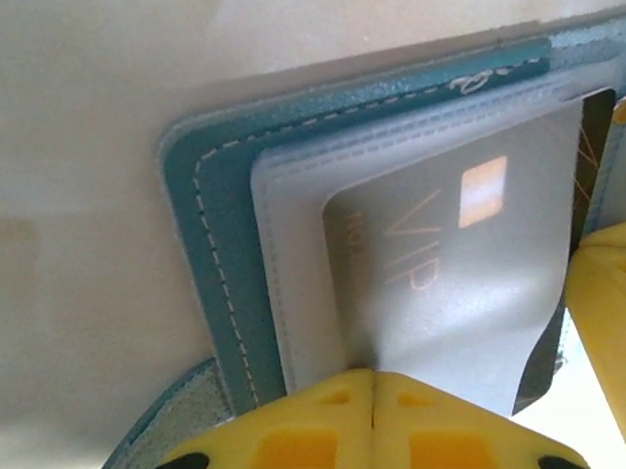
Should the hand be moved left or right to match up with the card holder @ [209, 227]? left
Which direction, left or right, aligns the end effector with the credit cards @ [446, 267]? right
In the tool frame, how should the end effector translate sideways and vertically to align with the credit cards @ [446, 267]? 0.5 inches to the right; 0.9 inches up
